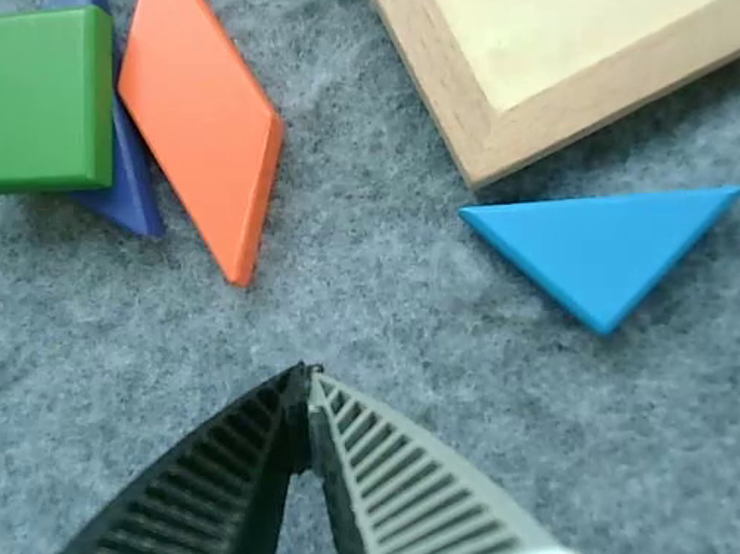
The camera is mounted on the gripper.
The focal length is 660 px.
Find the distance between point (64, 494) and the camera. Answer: ~13.6 centimeters.
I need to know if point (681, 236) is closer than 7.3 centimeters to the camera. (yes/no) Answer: No.
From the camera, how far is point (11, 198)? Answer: ~14.3 centimeters.
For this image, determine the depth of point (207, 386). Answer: ~13.3 centimeters.
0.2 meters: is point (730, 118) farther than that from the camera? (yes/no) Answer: No.
